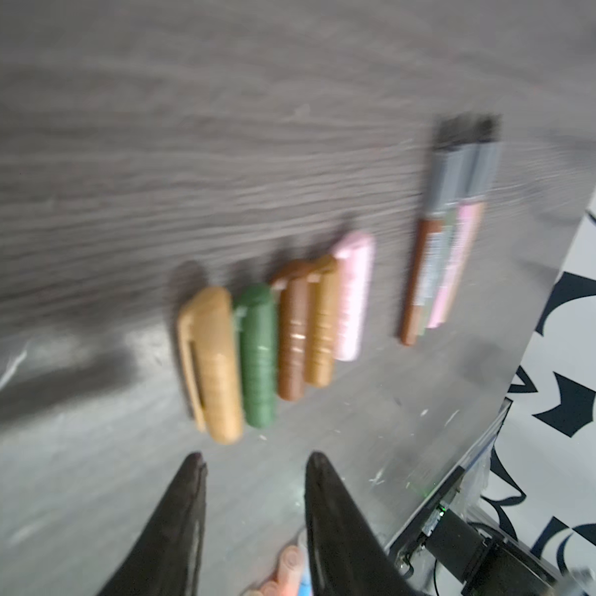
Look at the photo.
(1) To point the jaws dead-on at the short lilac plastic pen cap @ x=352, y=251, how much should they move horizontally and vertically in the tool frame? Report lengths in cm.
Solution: 4.2 cm right; 3.8 cm up
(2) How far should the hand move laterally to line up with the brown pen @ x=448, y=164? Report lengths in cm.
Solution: 9.7 cm right
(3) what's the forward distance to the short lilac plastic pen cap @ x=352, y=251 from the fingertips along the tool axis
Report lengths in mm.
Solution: 65 mm
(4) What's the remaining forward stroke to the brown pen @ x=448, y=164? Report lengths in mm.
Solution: 107 mm
